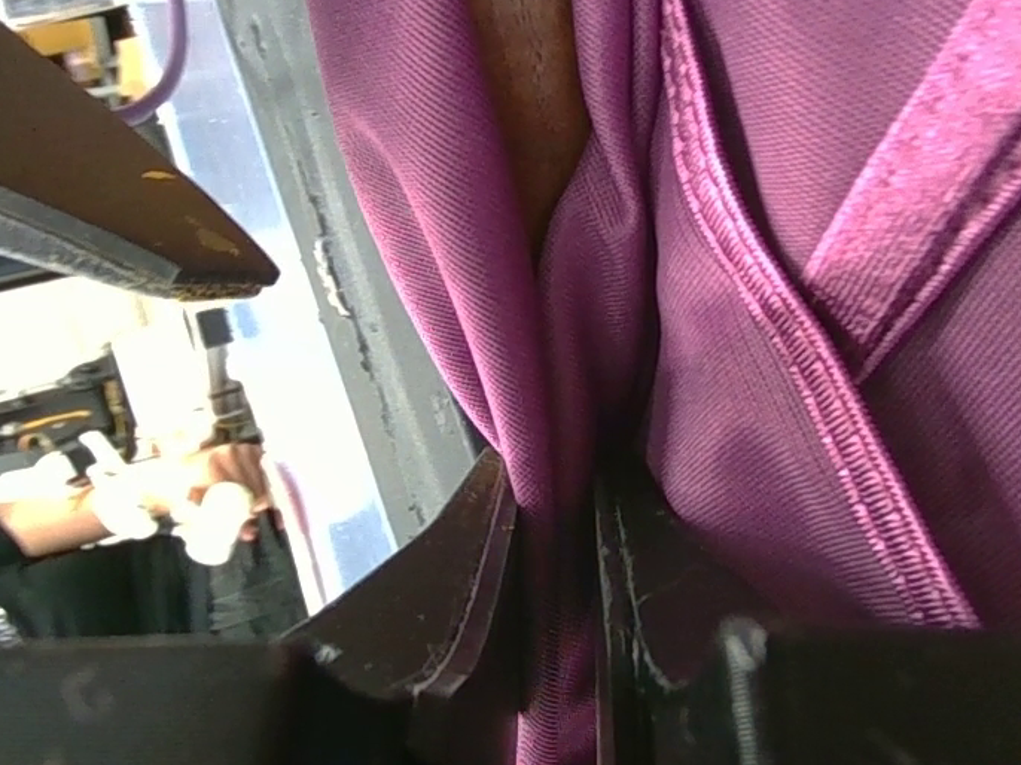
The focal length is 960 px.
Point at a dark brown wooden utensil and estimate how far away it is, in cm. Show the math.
Location: (512, 21)
Edges: (473, 40), (574, 29)
Size in pixels = sqrt((574 - 473)^2 + (40 - 29)^2) = 102 px
Real size: about 1.1 cm
Distance from the camera = focal length * real size / size in pixels = 960 * 1.1 / 102 = 10.4 cm
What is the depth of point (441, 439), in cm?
25.8
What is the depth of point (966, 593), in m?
0.092
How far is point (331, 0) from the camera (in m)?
0.109
